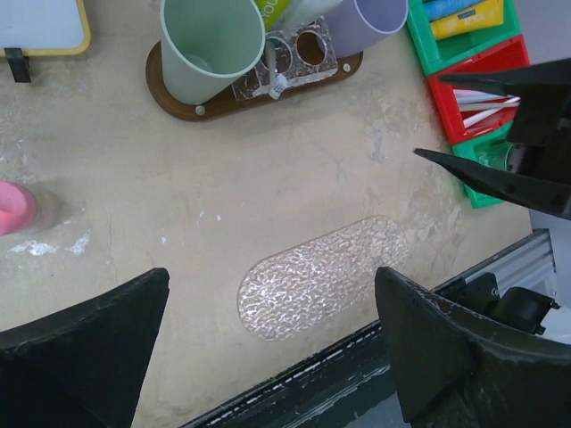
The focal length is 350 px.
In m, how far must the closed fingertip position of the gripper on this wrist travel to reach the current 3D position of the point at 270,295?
0.335

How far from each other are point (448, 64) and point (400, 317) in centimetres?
54.9

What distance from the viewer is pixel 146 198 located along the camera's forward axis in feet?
1.333

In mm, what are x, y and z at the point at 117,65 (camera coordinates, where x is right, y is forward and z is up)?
(-197, 392, 173)

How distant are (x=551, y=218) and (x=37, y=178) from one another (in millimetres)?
891

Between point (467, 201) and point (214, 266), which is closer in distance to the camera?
point (214, 266)

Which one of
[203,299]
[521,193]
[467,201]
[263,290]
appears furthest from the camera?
[467,201]

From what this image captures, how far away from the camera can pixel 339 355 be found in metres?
0.517

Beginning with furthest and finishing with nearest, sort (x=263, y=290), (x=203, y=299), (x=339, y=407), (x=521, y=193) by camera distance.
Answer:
(x=339, y=407) > (x=263, y=290) > (x=203, y=299) > (x=521, y=193)

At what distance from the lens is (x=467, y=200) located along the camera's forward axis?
2.091 feet

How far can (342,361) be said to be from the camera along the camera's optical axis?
518 mm

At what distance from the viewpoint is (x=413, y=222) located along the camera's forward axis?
582 mm

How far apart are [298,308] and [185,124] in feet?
0.948

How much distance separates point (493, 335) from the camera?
0.074m

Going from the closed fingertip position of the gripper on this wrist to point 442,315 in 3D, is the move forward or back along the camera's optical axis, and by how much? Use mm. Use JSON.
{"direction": "back", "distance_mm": 58}

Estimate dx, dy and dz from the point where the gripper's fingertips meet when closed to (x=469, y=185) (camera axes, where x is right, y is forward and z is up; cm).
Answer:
(17.1, 16.4, 5.4)

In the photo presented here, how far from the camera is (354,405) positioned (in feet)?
1.722

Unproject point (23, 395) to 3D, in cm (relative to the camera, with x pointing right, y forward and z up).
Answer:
(-5.2, 6.7, -3.5)

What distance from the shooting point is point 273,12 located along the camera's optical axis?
338 mm

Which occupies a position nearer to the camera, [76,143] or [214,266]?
[76,143]

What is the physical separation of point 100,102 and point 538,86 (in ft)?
1.364

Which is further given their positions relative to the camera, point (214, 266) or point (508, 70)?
point (214, 266)

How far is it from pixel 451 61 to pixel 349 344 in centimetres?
46.6

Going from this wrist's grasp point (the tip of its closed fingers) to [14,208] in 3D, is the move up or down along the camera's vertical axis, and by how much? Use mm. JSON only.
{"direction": "up", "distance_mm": 31}

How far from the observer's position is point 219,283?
444 mm

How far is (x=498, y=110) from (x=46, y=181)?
672mm

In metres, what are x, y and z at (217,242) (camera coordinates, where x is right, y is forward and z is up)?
(-0.093, 0.442, -0.033)
